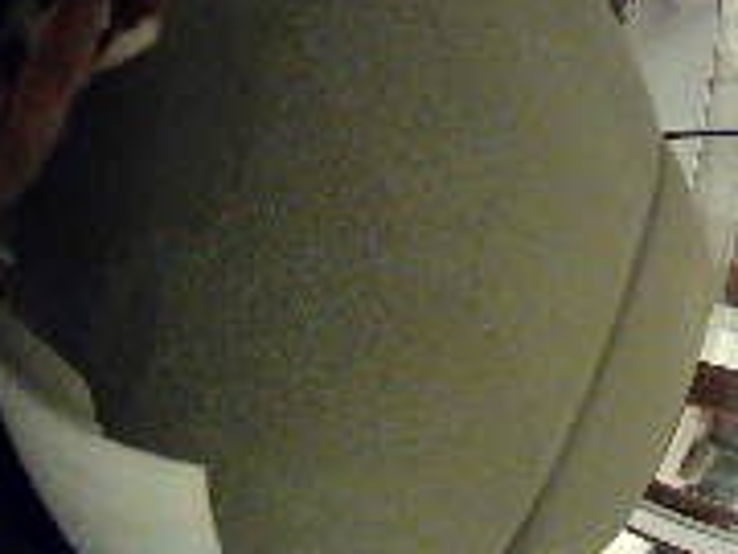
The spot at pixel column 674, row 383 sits 0.367 m from the camera.
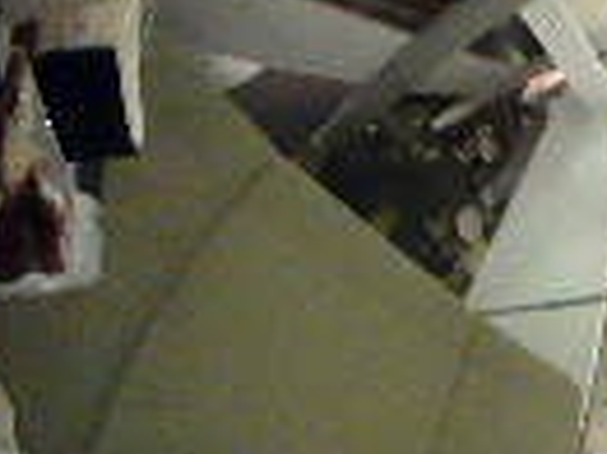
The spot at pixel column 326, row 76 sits 5.376 m from the camera.
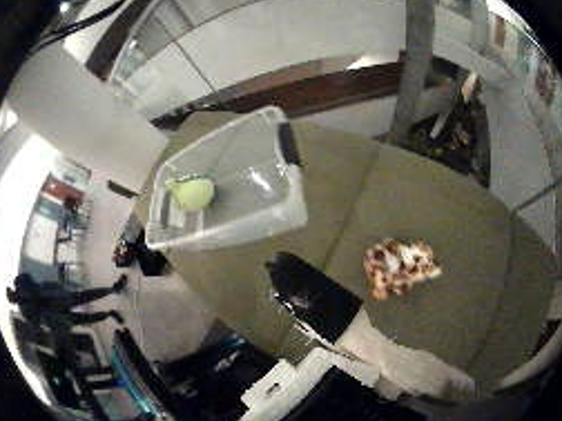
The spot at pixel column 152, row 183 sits 0.843 m from the camera.
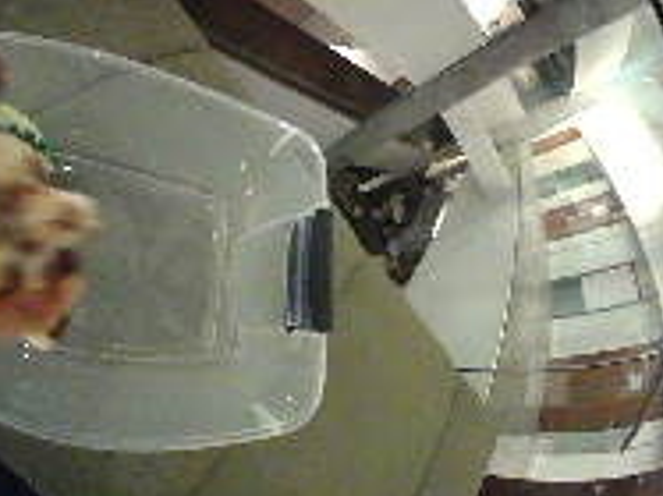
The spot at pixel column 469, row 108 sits 3.761 m from the camera.
